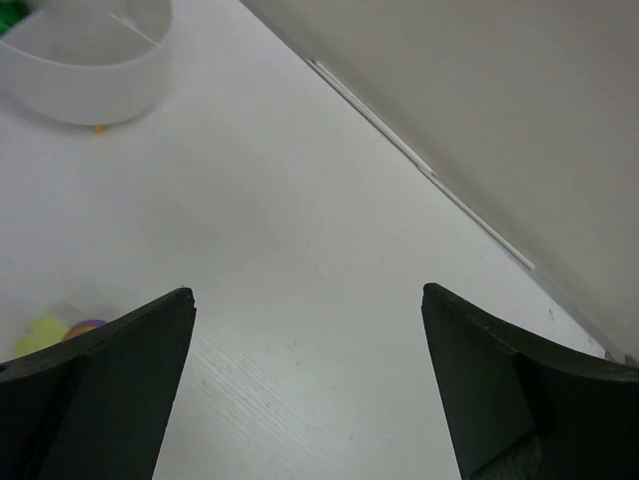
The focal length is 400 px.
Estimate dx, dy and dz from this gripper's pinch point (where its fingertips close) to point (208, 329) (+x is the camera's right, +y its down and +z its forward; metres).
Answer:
(-0.095, 0.057, 0.199)

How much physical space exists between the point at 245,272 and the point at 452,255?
26.9cm

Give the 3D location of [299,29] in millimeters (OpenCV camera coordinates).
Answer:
(-30, -284, 523)

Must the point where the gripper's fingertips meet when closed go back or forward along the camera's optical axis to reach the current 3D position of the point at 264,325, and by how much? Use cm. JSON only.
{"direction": "forward", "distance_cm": 22.1}

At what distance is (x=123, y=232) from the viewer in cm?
34.6

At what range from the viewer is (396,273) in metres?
0.454

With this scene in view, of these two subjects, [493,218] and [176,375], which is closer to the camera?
[176,375]

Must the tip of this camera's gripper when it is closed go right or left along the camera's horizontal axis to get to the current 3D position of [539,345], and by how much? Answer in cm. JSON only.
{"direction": "right", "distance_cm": 5.3}

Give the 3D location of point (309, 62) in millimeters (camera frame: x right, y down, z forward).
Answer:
(-17, -240, 524)

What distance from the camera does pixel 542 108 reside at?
16.61 inches

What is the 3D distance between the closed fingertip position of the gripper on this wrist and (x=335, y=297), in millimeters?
266

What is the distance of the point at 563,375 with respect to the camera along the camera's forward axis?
0.208 feet

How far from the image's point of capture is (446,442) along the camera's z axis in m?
0.407

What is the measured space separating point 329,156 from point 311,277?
0.507ft

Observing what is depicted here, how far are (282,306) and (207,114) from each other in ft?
0.720

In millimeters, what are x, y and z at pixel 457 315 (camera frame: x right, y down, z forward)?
(38, 20, 110)

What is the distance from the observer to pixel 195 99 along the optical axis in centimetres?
42.2

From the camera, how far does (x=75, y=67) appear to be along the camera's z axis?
28.1 centimetres

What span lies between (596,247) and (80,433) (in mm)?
591

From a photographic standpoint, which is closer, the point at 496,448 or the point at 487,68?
the point at 496,448

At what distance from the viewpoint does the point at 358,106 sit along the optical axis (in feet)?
1.734

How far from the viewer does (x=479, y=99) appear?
1.488ft

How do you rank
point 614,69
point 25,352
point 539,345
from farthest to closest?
point 614,69 → point 25,352 → point 539,345

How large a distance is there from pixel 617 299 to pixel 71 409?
660 mm

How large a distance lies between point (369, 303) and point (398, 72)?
0.943 ft

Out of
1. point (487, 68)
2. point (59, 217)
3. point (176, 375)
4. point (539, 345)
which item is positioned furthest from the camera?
point (487, 68)
